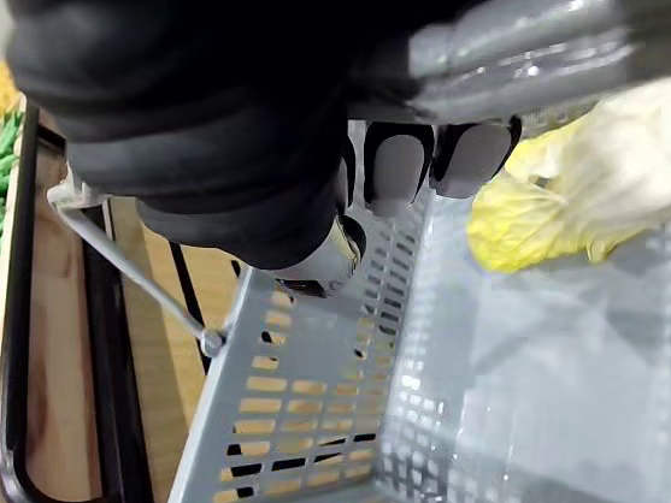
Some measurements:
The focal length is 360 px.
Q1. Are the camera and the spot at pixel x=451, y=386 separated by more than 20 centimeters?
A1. Yes.

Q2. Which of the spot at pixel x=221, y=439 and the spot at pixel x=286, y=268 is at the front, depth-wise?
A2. The spot at pixel x=286, y=268.

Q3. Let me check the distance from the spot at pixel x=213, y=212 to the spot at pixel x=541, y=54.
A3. 6.3 centimeters.

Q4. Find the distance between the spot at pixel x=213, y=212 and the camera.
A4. 7.2 centimeters.

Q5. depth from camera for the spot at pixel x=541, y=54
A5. 5.7 centimeters.

